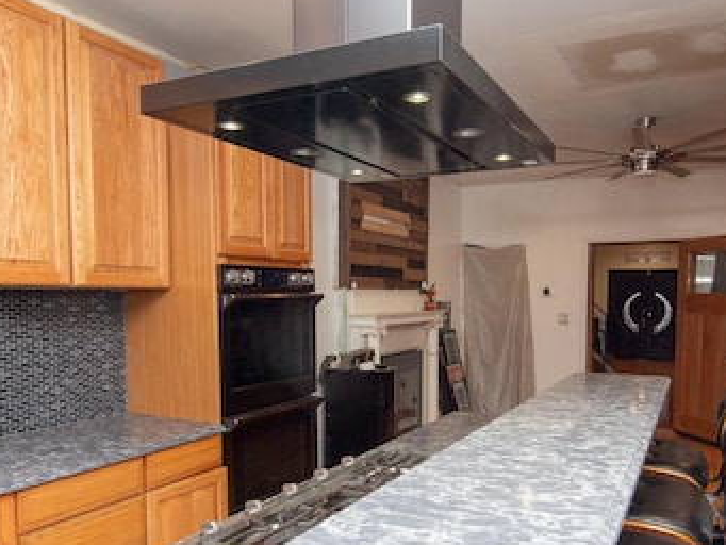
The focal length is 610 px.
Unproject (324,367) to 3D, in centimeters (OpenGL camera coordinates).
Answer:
(-22, -57, -362)

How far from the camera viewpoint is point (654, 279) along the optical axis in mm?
7063

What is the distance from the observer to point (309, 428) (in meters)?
3.08

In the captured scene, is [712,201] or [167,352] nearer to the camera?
[167,352]

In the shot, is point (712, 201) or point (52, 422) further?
point (712, 201)

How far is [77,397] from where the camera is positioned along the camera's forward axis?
268 centimetres

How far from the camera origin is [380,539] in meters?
0.79

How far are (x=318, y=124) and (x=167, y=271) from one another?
1.53 metres

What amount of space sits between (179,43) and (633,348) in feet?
19.7

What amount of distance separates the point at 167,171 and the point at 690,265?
4626 millimetres

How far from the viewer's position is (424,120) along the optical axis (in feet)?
4.60

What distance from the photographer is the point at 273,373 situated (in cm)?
293

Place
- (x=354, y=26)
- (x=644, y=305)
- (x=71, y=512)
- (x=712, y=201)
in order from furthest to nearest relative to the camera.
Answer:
(x=644, y=305) → (x=712, y=201) → (x=71, y=512) → (x=354, y=26)

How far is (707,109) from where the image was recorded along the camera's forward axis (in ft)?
13.1

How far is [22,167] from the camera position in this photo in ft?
7.24

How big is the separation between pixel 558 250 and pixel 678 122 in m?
1.94

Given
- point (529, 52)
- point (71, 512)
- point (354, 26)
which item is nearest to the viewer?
point (354, 26)

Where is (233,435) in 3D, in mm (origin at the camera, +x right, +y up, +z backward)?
(-567, -721, -2647)

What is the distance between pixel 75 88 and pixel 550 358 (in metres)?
4.84

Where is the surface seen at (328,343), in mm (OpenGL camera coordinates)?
(-209, -460, -3839)

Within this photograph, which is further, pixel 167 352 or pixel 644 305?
pixel 644 305

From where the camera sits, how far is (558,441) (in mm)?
1397

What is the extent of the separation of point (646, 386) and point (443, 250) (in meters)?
3.64
